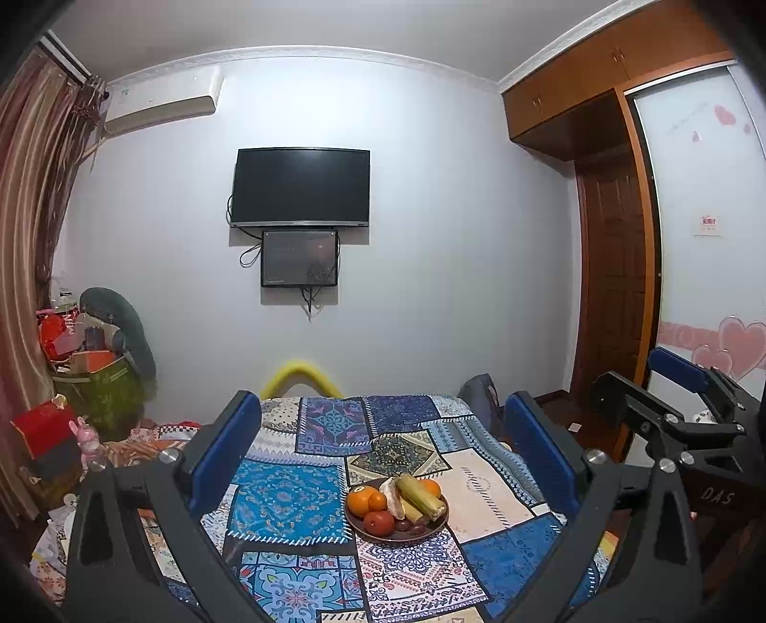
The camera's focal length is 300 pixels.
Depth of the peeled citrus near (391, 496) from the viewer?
It's about 43.4 cm away.
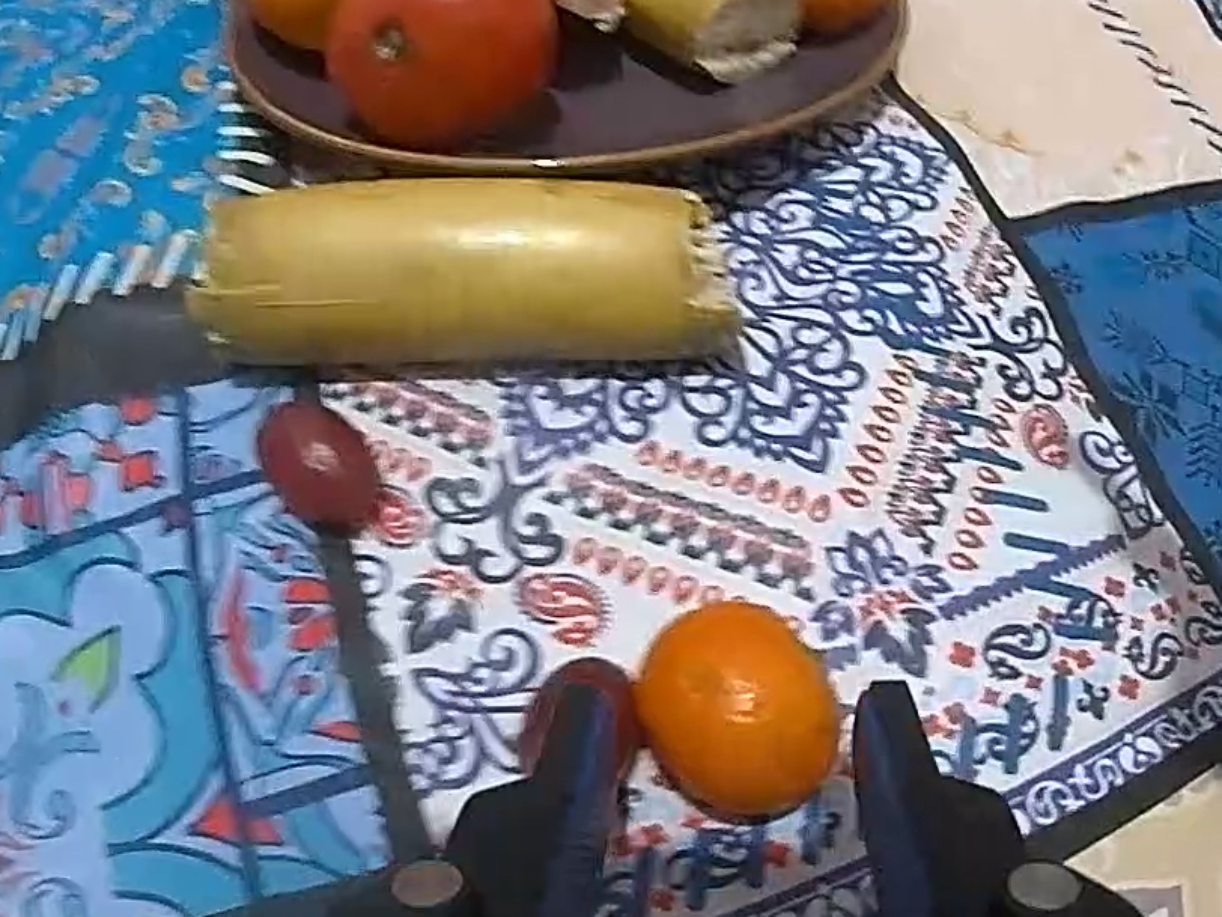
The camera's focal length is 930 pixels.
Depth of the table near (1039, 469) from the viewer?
It's about 18.8 cm away.
